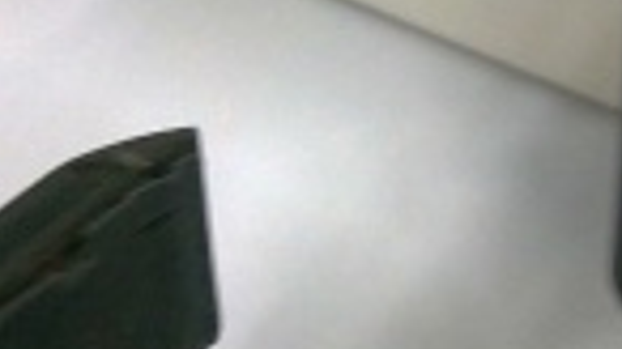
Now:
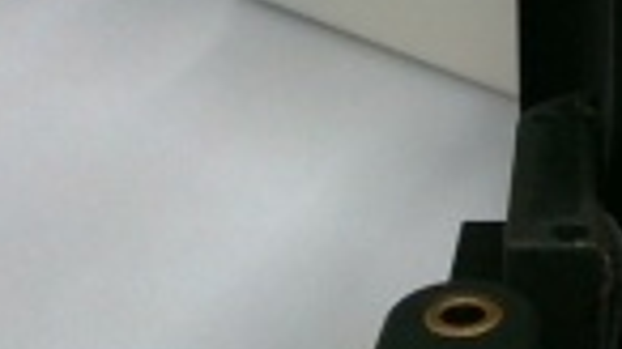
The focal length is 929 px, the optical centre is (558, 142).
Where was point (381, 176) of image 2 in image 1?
[318, 130]
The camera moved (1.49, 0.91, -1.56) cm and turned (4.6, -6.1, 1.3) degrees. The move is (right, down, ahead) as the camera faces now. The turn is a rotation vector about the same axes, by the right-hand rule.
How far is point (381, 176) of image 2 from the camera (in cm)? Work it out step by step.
Same point in image 1: (318, 130)
Lens distortion: small
Corrected for the turn = (318, 130) rotated by (-4.6, 6.1, -1.3) degrees = (421, 208)
Disparity in x = 421 - 381 = 40 px
Pixels from centre = 421 - 558 = -137 px
Depth = (focal length * move right - pixels from centre * move ahead) / disparity = (929 * 1.49 - (-137) * (-1.56)) / 40 = (1384.21 - 213.72) / 40 = 1170.49 / 40 = 29.3 cm
